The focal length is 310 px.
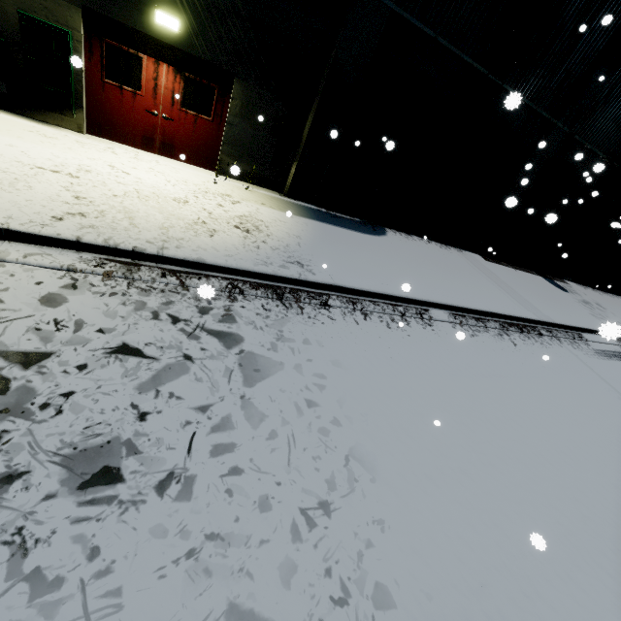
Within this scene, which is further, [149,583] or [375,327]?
[375,327]

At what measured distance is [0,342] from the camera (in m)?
3.12

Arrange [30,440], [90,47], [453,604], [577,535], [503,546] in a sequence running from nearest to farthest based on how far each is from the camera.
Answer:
1. [30,440]
2. [453,604]
3. [503,546]
4. [577,535]
5. [90,47]

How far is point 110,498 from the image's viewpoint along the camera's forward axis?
8.21 feet

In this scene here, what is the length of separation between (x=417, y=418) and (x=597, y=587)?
8.27 ft

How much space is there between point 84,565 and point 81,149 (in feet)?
24.9

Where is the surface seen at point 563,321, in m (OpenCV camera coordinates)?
(8.35, 0.37, 10.26)

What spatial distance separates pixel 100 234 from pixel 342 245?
525 cm

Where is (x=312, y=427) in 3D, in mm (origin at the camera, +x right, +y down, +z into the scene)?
(29, 1405, 3732)

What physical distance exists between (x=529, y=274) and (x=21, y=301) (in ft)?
56.4

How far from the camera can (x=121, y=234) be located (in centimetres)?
477

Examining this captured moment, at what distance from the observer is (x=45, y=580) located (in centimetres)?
204

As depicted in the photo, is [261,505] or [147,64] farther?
[147,64]

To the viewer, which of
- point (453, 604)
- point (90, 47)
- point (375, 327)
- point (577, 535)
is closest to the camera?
point (453, 604)

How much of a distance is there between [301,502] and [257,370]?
1.64 m

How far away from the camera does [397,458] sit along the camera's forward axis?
152 inches

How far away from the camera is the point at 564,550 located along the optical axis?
375 centimetres

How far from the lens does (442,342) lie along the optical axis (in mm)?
6676

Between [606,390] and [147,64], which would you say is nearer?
[147,64]

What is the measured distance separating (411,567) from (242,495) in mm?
1756

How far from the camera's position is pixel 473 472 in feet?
13.6

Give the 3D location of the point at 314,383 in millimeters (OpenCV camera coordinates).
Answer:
(60, 1015, 4301)

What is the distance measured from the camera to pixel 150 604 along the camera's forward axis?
7.02 ft
